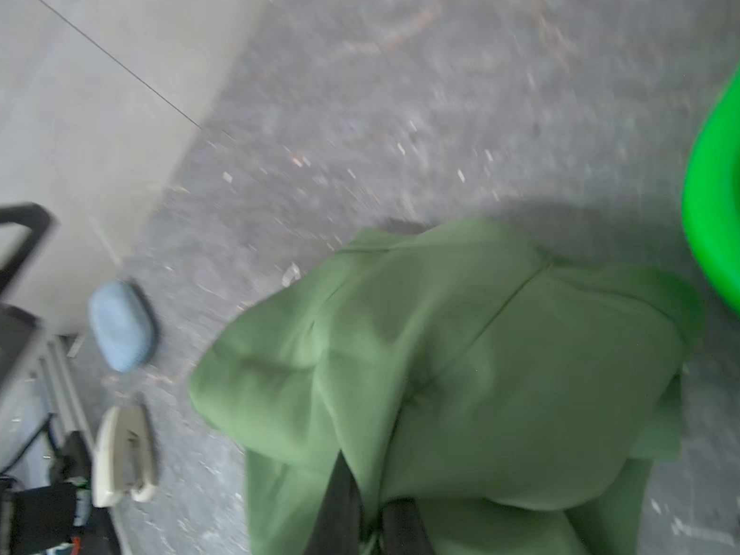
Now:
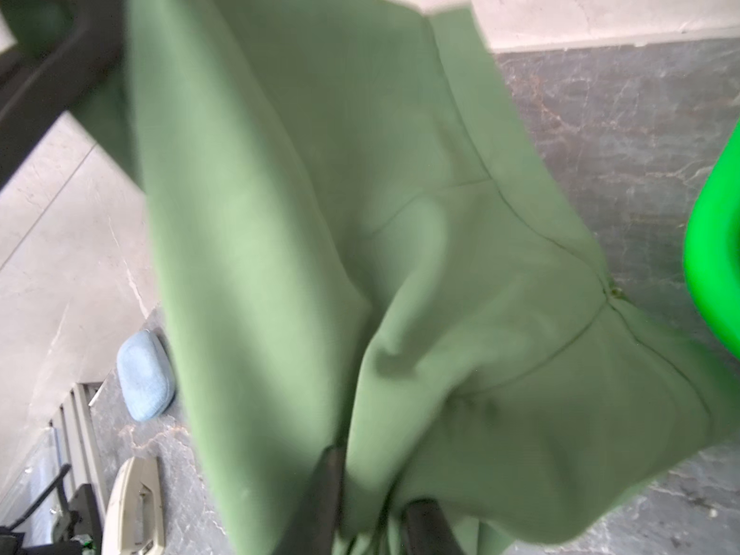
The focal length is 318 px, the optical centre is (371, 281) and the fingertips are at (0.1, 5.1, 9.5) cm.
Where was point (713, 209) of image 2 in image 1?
[718, 145]
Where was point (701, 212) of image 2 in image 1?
[704, 148]
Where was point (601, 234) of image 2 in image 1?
[593, 169]
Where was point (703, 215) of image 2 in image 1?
[706, 151]
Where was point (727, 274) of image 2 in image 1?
[728, 215]
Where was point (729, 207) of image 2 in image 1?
[735, 143]
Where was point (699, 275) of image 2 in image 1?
[697, 216]
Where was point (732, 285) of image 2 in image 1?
[733, 226]
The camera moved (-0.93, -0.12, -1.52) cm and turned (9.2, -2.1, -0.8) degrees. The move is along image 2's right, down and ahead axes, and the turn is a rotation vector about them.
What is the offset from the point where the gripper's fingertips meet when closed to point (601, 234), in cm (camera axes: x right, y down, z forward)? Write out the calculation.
Same point in image 1: (593, 169)
Lens distortion: small
Without the rotation = (593, 169) rotated by (-9.2, 2.1, 0.8) degrees = (602, 225)
Parallax in y = 225 - 234 = -9 px, too small to triangulate
Depth: about 25.0 cm
Right of the camera: about 18.1 cm
Down from the camera: about -3.4 cm
Offset = (right, down, depth) - fingertips = (18.1, -3.4, 25.0) - (0.1, 5.1, 9.5) = (18.0, -8.5, 15.5) cm
Between the fingers? no
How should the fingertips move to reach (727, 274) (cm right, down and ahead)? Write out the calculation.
Same point in image 1: (728, 215)
Lens distortion: small
Without the rotation = (728, 215) rotated by (-9.2, 2.1, 0.8) degrees = (749, 270)
Parallax in x = 749 - 727 = 22 px
Pixels from centre = 749 - 371 = 378 px
Depth = (focal length * move right - pixels from centre * move ahead) / parallax = (318 * (-0.93) - 378 * (-1.52)) / 22 = (-295.74 - (-574.56)) / 22 = 278.82 / 22 = 12.7 cm
Right of the camera = (x - centre x) * depth / focal length = (727 - 371) * 12.7 / 318 = 14.2 cm
Down from the camera = (y - centre y) * depth / focal length = (274 - 281) * 12.7 / 318 = -0.3 cm
Offset = (right, down, depth) - fingertips = (14.2, -0.3, 12.7) - (0.1, 5.1, 9.5) = (14.1, -5.4, 3.2) cm
Between the fingers? no
